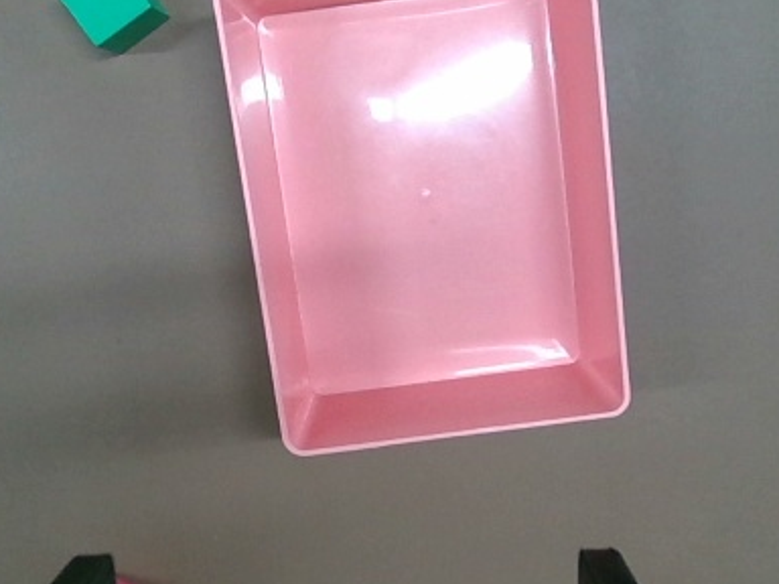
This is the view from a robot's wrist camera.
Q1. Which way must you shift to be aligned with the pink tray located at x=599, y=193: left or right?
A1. Right

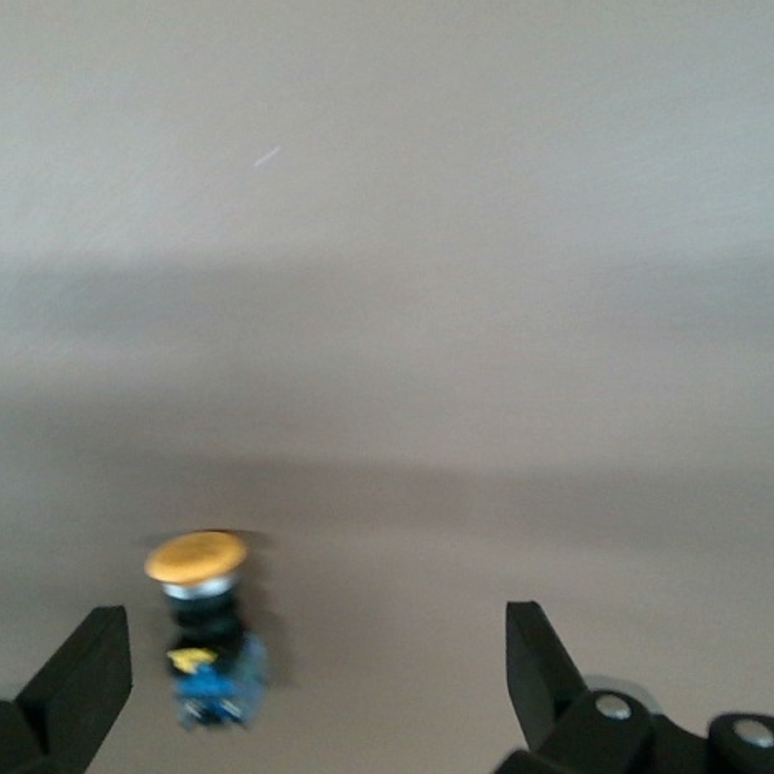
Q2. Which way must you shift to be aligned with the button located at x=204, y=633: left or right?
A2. Left

